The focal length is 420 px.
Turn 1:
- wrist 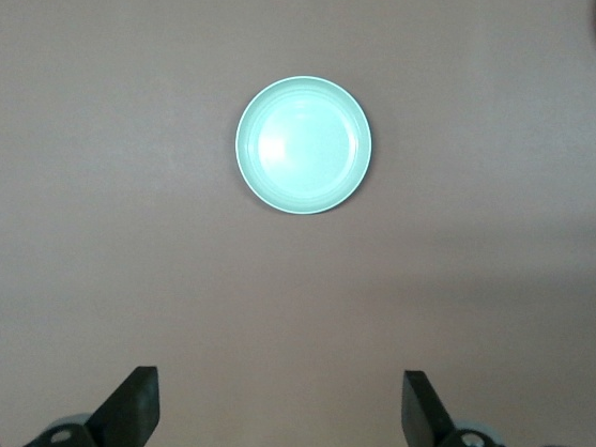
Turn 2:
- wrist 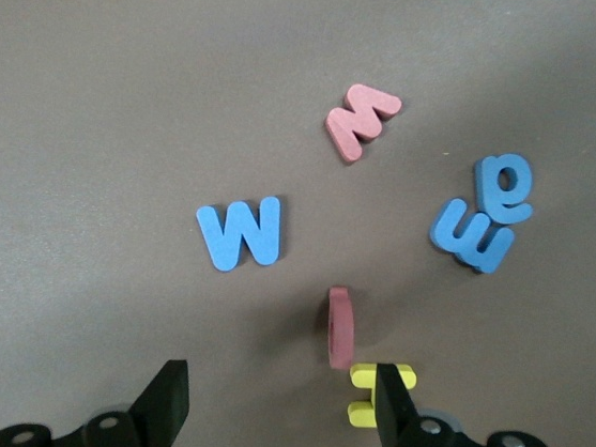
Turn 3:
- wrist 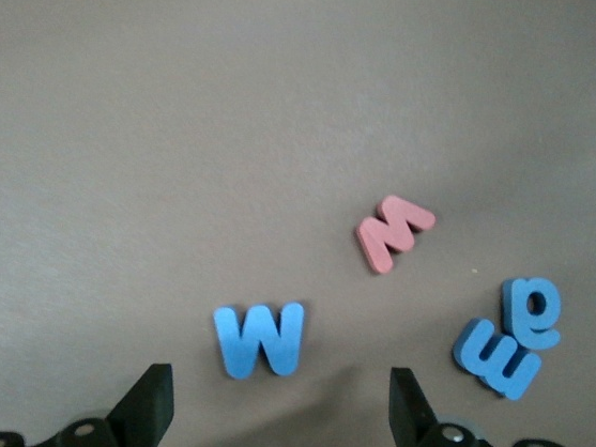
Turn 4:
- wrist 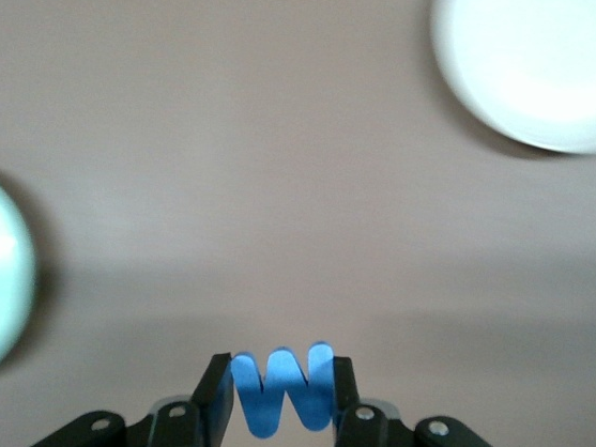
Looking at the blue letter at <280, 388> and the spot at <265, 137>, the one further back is the spot at <265, 137>.
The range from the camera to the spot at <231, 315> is 34.9 cm.
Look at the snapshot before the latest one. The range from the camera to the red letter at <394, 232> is 18.3 cm.
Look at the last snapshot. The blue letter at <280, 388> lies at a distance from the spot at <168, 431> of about 5.1 cm.
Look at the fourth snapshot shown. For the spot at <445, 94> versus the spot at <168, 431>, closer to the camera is the spot at <168, 431>.
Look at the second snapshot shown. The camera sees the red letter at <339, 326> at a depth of 17.7 cm.
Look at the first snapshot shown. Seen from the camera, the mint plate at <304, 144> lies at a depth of 63.3 cm.
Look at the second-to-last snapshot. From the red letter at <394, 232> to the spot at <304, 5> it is 11.3 cm.
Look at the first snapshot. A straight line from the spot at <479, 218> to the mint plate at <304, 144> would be 29.4 cm long.
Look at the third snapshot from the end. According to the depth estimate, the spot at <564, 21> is 19.4 cm from the camera.
